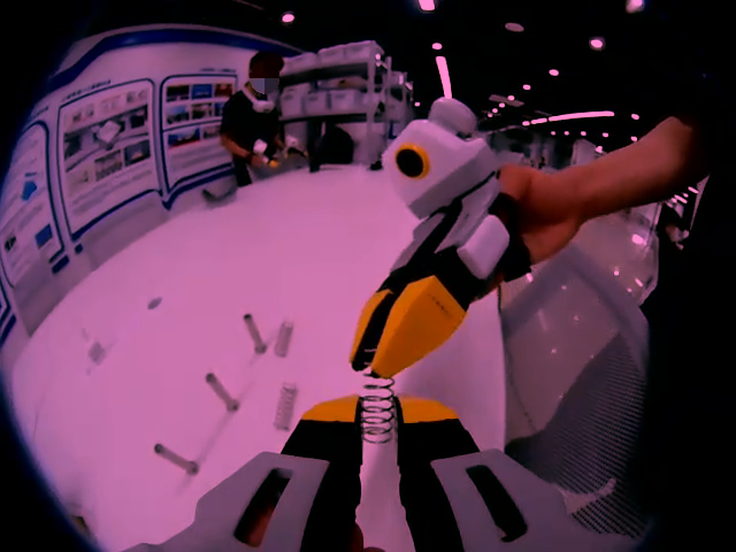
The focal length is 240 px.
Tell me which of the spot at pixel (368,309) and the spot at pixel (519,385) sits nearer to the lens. The spot at pixel (368,309).
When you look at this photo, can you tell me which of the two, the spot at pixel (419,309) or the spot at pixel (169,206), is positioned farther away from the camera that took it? The spot at pixel (169,206).
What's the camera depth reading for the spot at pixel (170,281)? 39.7cm.
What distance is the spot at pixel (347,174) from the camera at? 131.0cm.
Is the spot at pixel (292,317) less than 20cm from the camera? No.
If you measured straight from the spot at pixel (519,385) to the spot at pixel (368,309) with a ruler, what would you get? 24.9cm.
